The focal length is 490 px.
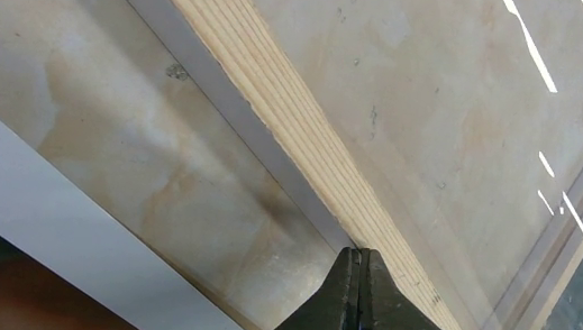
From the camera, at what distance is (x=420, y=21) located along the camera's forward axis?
16.7cm

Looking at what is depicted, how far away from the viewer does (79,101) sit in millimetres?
111

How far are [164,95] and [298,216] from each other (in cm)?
5.6

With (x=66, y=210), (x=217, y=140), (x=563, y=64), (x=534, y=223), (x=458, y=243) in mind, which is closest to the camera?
(x=66, y=210)

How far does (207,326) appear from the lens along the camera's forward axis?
13.5 centimetres

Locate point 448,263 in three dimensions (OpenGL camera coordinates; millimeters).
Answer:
(72, -45, -213)

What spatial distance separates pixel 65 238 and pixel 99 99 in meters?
0.03

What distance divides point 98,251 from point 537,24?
0.20 meters

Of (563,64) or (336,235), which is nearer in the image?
(336,235)

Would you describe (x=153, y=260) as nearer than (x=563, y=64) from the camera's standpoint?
Yes

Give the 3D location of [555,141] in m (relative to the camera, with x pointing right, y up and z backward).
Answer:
(0.144, 0.013, -0.249)

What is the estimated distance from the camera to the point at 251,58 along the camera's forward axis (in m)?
0.12

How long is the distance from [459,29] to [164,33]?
11.4 centimetres

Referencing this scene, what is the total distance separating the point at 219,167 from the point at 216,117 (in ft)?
0.04

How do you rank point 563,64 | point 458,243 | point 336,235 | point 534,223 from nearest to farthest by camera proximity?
point 336,235 < point 458,243 < point 563,64 < point 534,223

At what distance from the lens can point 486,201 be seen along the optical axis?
0.22 metres

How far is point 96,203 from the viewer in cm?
11.7

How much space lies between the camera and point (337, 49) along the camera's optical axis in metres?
0.15

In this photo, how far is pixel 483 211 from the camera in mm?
221

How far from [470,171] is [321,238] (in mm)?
85

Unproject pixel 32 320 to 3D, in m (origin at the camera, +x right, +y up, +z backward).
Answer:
(-0.055, -0.034, -0.110)

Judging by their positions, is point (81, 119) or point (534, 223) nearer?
point (81, 119)

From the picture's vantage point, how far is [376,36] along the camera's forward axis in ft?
0.51
